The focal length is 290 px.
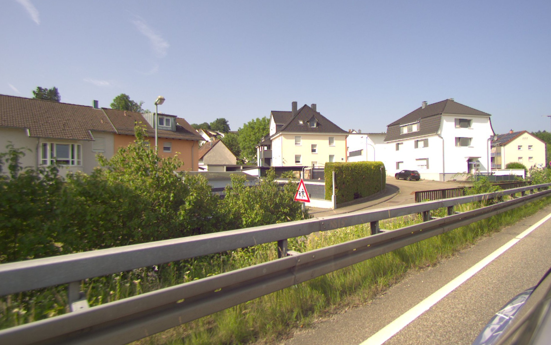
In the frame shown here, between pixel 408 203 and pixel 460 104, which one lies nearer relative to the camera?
pixel 408 203

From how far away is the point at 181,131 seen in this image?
3116 centimetres

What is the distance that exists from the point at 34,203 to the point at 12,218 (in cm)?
33

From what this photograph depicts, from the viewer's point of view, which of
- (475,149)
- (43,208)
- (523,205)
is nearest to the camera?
(43,208)

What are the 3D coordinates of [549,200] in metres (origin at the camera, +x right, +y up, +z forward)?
(12.42, -1.23, 13.29)

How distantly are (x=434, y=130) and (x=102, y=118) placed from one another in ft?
143

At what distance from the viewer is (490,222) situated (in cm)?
754

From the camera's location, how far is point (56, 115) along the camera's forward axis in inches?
941

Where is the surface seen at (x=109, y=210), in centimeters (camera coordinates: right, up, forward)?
(-234, -51, 408)

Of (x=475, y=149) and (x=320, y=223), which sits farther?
(x=475, y=149)

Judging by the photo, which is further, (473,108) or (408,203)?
(473,108)

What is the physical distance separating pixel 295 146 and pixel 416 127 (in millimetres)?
21302

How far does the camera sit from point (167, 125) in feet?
99.1

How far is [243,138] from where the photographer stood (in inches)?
2932

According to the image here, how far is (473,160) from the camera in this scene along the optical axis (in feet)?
133

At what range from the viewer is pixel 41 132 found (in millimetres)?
20826

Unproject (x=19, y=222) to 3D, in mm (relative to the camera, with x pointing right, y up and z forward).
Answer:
(-3250, -603, 3647)

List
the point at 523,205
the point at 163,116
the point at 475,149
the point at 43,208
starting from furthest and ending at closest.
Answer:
the point at 475,149
the point at 163,116
the point at 523,205
the point at 43,208

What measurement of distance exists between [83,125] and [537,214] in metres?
29.5

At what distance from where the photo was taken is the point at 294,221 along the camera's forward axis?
18315 mm

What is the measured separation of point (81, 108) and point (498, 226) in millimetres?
31677

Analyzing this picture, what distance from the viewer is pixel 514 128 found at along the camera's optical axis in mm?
71831

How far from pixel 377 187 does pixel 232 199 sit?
25.4 meters
